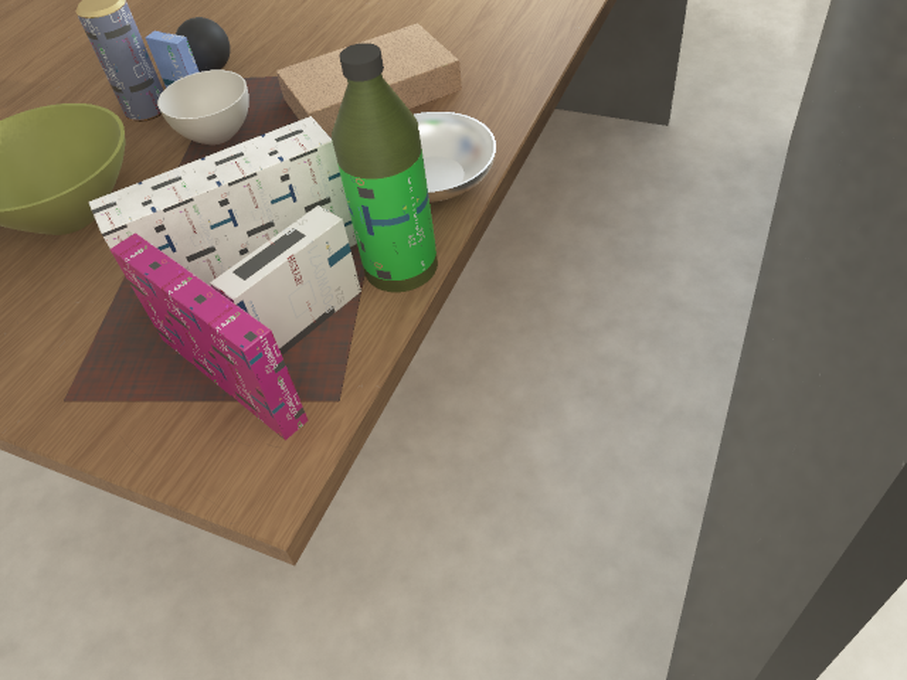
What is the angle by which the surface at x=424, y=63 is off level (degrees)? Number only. 1
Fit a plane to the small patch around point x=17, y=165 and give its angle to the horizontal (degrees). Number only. 53
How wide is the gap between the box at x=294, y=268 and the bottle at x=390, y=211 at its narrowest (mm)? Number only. 12
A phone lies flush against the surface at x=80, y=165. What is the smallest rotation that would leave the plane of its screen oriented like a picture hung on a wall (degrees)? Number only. 41
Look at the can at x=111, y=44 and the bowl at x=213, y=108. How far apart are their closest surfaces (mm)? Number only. 45
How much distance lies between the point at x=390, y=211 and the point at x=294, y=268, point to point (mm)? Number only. 89
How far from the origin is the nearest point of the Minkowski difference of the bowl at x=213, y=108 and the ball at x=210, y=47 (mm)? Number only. 70
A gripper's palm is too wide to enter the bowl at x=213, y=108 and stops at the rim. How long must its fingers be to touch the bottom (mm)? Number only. 50
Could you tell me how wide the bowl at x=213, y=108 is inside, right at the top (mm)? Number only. 94
